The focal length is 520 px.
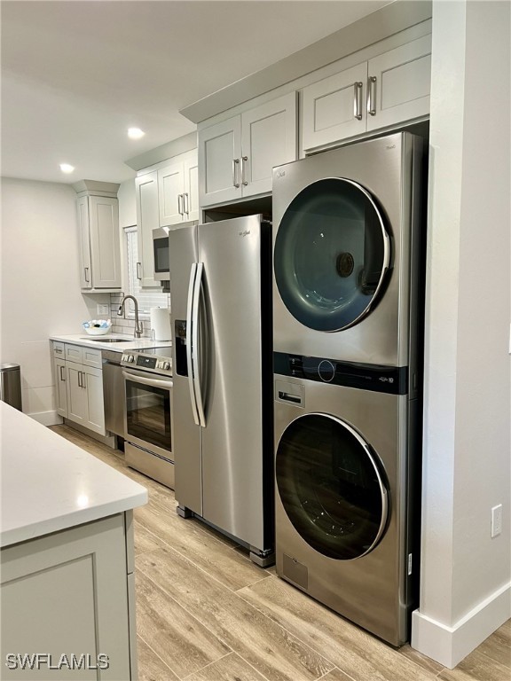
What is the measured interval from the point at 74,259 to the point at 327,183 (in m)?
4.24

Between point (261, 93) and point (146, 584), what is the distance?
101 inches

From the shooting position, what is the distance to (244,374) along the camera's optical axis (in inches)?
104

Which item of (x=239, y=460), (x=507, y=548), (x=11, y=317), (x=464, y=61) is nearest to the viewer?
(x=464, y=61)

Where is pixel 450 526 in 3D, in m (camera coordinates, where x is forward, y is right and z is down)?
(1.90, 0.71, 0.68)

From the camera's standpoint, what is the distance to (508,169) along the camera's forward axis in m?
2.03

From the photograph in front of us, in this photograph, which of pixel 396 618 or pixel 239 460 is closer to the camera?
pixel 396 618

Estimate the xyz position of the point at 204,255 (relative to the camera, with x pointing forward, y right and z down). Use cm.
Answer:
(282, -28, -46)

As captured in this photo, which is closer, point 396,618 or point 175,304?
point 396,618

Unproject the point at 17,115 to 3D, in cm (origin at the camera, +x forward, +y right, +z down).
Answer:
(332, -152, -144)

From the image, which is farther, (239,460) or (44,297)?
(44,297)

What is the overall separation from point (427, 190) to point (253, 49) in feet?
3.76

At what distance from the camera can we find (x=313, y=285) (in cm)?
221

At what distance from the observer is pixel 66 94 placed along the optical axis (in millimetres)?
2992

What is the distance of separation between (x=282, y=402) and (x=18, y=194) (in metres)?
4.22

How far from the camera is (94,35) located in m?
2.30

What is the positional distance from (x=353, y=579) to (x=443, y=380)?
2.98 ft

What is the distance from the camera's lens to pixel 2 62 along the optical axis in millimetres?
2586

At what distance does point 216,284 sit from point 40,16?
1.39m

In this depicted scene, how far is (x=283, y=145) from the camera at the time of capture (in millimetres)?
2648

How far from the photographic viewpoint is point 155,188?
422 cm

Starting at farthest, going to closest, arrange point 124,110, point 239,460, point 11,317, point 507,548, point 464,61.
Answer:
point 11,317 > point 124,110 > point 239,460 > point 507,548 > point 464,61

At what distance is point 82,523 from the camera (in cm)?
111
